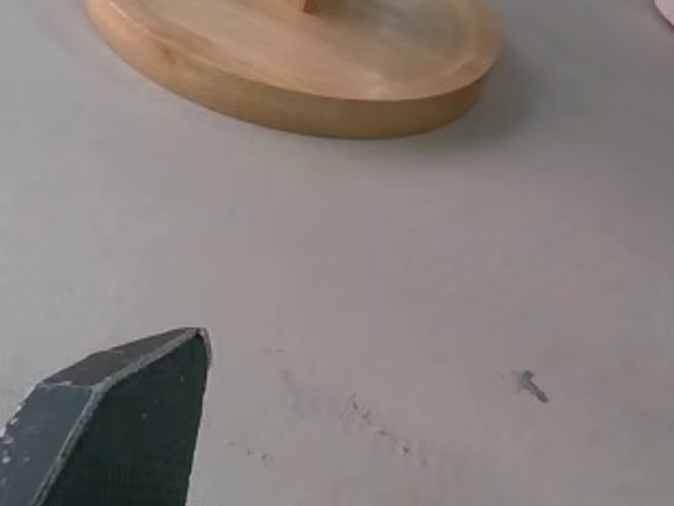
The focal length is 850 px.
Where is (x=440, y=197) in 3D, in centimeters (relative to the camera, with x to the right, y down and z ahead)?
(2.7, -1.5, 22.4)

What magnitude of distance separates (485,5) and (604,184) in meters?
0.085

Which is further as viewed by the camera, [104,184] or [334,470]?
[104,184]

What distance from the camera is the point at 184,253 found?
18.5cm

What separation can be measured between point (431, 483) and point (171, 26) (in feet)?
0.479

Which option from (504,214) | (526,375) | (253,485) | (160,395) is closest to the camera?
(160,395)

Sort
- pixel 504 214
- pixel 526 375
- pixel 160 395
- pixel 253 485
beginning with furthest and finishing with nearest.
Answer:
pixel 504 214
pixel 526 375
pixel 253 485
pixel 160 395

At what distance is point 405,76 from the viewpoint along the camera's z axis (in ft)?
0.820

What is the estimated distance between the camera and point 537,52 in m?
0.304

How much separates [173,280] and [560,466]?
8.7 centimetres

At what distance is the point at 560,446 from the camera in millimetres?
168

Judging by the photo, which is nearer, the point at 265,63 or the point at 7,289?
the point at 7,289

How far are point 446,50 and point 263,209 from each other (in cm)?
9.8

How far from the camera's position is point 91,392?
7.5cm

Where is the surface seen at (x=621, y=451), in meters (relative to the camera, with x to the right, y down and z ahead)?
(0.059, 0.041, 0.170)

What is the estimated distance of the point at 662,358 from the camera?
0.196 m

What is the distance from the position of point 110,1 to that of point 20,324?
4.39 inches

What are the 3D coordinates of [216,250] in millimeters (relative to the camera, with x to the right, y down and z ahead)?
(-26, 0, 188)

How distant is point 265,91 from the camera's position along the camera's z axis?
0.228 meters

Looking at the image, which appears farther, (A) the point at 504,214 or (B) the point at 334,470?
(A) the point at 504,214

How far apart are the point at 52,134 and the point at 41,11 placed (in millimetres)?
54

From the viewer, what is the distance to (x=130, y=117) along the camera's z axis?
21.7 cm

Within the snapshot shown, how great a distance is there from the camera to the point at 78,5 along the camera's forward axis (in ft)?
0.811
